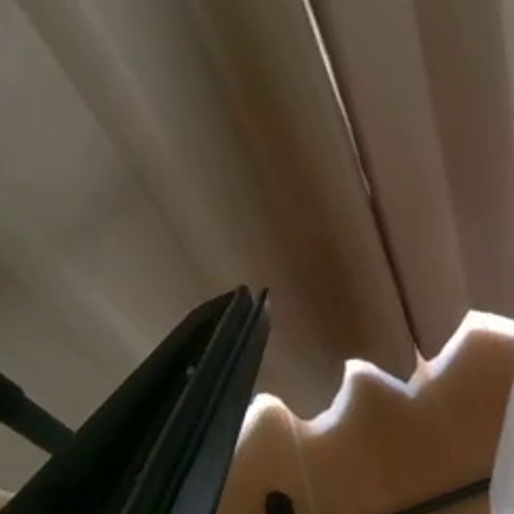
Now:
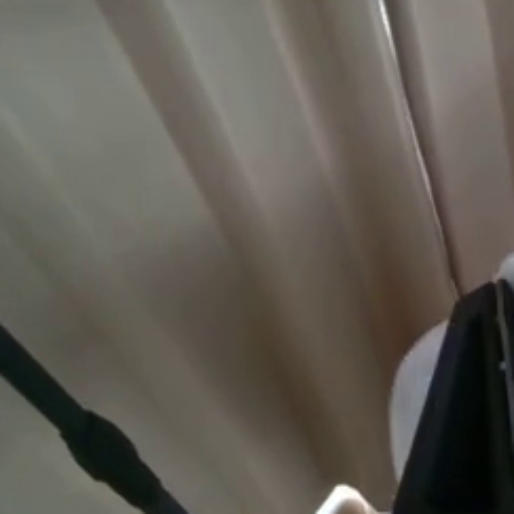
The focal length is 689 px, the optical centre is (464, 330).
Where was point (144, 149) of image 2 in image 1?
out of view
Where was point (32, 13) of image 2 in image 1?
out of view
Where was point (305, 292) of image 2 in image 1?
[199, 186]
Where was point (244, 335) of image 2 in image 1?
[134, 234]
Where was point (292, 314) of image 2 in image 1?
[187, 210]
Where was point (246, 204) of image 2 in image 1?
[117, 83]
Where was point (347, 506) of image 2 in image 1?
[269, 413]
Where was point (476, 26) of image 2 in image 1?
out of view
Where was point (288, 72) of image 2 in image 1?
out of view
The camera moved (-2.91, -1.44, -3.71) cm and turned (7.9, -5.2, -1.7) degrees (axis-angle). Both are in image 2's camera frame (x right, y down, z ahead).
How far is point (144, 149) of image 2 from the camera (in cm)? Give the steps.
Same point in image 1: out of view, so can't triangulate
Estimated depth ≈ 69.7 cm
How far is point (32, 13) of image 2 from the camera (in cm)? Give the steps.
Same point in image 1: out of view, so can't triangulate
Estimated depth ≈ 57.7 cm
